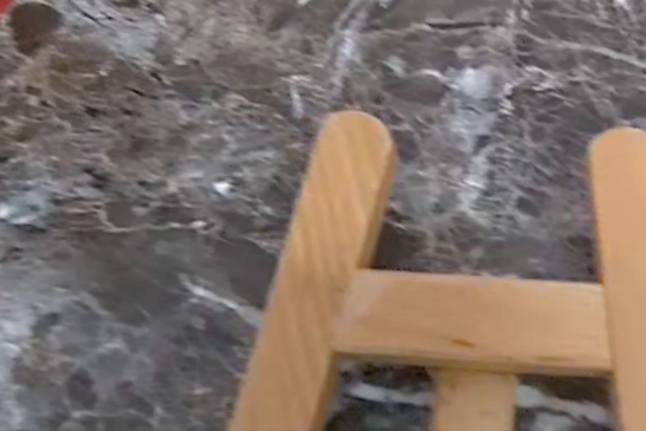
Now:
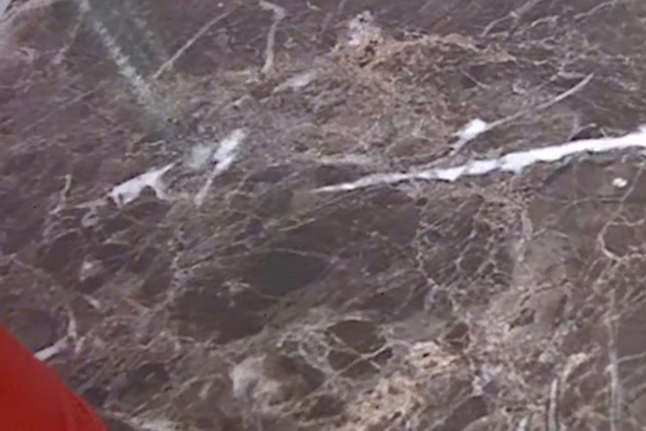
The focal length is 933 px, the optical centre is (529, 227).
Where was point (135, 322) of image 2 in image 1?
out of view
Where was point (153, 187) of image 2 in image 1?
out of view
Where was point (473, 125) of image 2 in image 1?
out of view
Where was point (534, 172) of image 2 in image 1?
out of view
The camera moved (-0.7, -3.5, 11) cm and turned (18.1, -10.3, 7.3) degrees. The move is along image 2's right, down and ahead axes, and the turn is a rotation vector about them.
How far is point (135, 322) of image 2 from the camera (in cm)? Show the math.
Same point in image 1: out of view, so can't triangulate
Depth by eye ≈ 24.9 cm
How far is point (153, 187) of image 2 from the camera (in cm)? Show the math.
Same point in image 1: out of view, so can't triangulate
Depth by eye ≈ 28.0 cm
